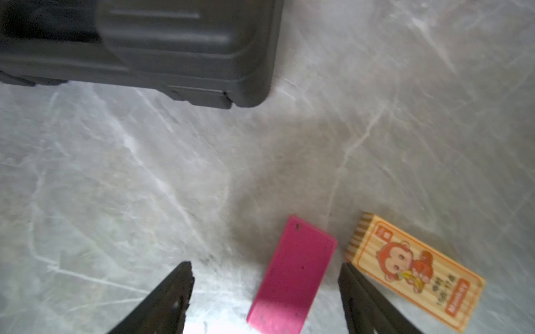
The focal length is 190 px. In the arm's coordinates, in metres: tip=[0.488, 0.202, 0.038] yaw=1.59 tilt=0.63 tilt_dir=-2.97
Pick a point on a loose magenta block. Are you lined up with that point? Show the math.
Loose magenta block: pixel (292, 277)
Where the gripper would land if lowered vertically: (268, 266)
Offset right in the picture ≈ 0.013 m
Offset up in the picture ≈ -0.004 m
Picture right, in the arm's axes = (cos(yaw), sin(yaw)) = (cos(1.59), sin(1.59)) = (-0.019, 1.000)
Picture up, in the arm's axes = (-sin(yaw), cos(yaw)) = (-1.000, -0.019)
Move = offset right × picture right + offset up × picture up = 0.013 × (-0.019, 1.000) + (-0.004) × (-1.000, -0.019) = (0.004, 0.013) m
Goal = tip + move = (0.488, 0.202) + (0.004, 0.013) = (0.492, 0.215) m
Distance to move = √(0.004² + 0.013²) = 0.014 m
Lined up (within 0.02 m)? 0.014 < 0.02, so yes
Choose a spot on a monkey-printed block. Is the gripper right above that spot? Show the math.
Monkey-printed block: pixel (413, 274)
Where the gripper would land if lowered vertically: (268, 266)
Offset right in the picture ≈ 0.076 m
Offset up in the picture ≈ 0.000 m
Picture right, in the arm's axes = (cos(yaw), sin(yaw)) = (cos(1.59), sin(1.59)) = (-0.019, 1.000)
Picture up, in the arm's axes = (-sin(yaw), cos(yaw)) = (-1.000, -0.019)
Move = offset right × picture right + offset up × picture up = 0.076 × (-0.019, 1.000) + 0.000 × (-1.000, -0.019) = (-0.001, 0.076) m
Goal = tip + move = (0.488, 0.202) + (-0.001, 0.076) = (0.487, 0.278) m
Distance to move = √((-0.001)² + 0.076²) = 0.076 m
Lined up (within 0.02 m)? 0.076 ≥ 0.02, so no
